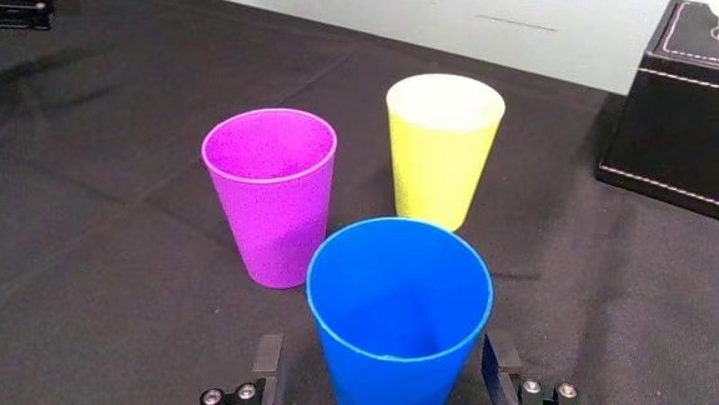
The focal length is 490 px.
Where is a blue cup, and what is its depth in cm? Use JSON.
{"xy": [398, 314], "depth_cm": 22.0}
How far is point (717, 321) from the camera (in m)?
0.255
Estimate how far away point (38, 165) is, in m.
0.360
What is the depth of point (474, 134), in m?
0.248
